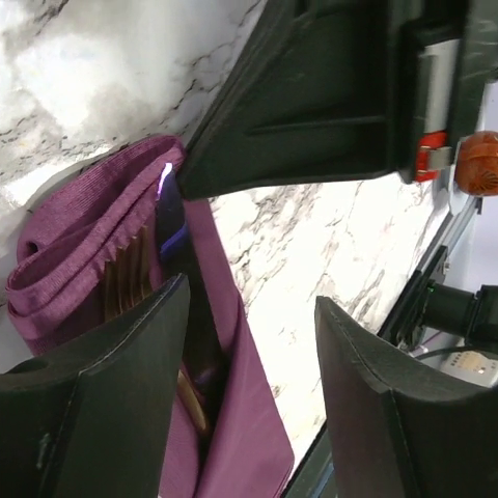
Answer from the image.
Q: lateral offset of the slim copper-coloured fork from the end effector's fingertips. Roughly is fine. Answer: 4 cm left
